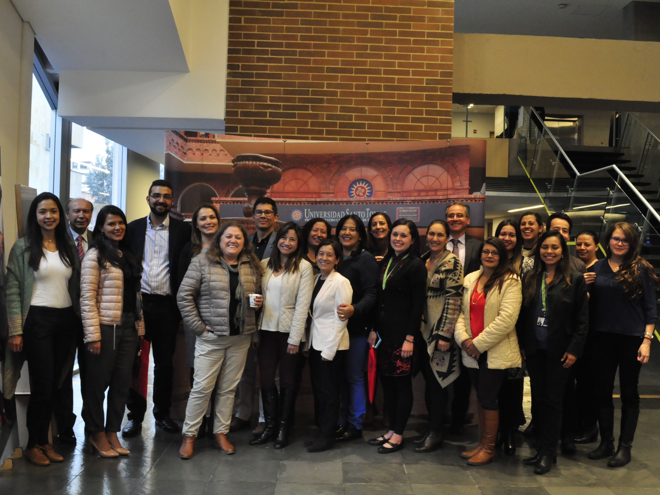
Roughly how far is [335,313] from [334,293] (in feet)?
0.45

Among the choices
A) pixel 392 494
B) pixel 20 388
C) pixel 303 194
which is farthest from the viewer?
pixel 303 194

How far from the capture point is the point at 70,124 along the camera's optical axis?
5.94 meters

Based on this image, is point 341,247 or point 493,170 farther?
point 493,170

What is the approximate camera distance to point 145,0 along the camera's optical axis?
3967 mm

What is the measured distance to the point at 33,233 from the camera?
328cm

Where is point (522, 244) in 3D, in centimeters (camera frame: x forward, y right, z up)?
(381, 138, 2)

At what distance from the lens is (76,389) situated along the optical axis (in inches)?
201

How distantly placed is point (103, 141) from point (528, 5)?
8.37 m

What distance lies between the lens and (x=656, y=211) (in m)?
8.56

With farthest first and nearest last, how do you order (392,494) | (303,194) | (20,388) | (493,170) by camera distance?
1. (493,170)
2. (303,194)
3. (20,388)
4. (392,494)

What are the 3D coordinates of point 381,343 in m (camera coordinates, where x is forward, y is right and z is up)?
(3.63, 0.35, -0.65)

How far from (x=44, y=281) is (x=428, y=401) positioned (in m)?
2.64

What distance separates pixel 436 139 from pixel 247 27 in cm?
225

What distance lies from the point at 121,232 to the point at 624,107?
5.72 metres

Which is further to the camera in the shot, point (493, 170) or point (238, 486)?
point (493, 170)

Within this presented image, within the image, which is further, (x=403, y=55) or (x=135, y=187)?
(x=135, y=187)

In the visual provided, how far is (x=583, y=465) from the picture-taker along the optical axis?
3.47 meters

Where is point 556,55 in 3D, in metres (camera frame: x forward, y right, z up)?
(5.95, 2.53, 2.14)

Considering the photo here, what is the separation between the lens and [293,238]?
3.65 m

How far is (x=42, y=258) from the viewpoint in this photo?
3280 mm

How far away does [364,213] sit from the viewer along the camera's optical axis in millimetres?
4785

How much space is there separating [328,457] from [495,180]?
802 centimetres
